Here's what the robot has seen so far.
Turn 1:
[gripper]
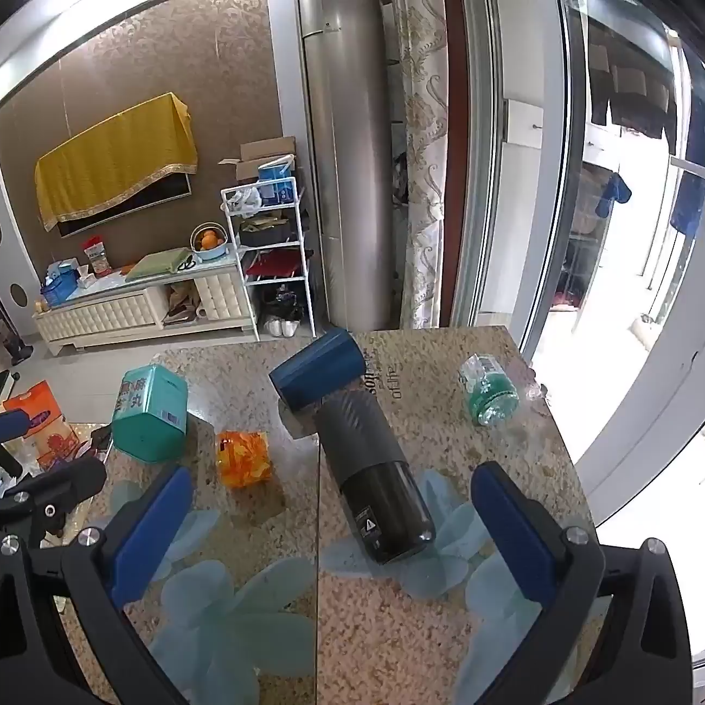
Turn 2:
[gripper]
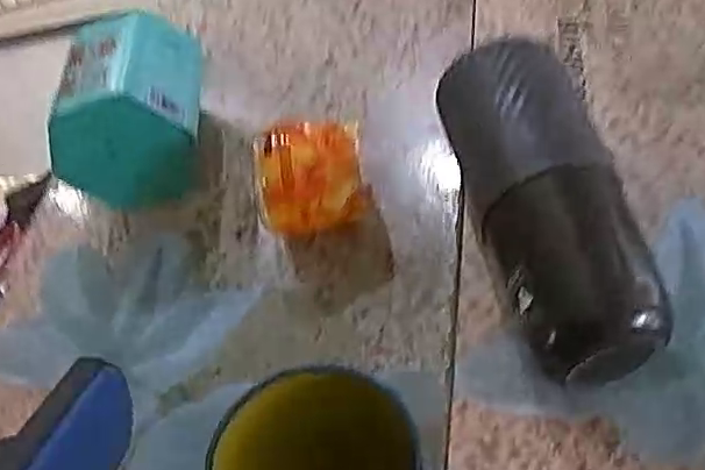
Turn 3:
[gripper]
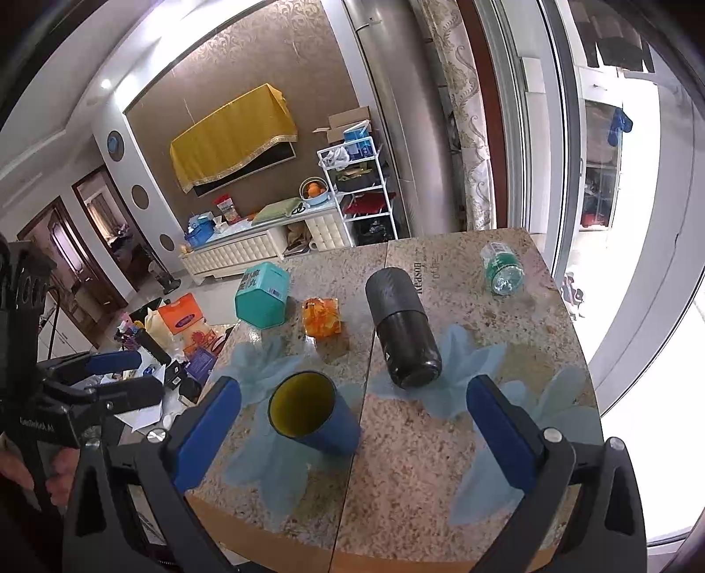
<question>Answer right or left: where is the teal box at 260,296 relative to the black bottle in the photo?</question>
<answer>left</answer>
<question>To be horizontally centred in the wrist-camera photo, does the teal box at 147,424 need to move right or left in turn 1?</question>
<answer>right</answer>
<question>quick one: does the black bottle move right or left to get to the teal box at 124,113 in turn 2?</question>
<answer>left</answer>
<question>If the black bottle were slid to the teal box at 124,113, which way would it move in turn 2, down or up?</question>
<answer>up</answer>
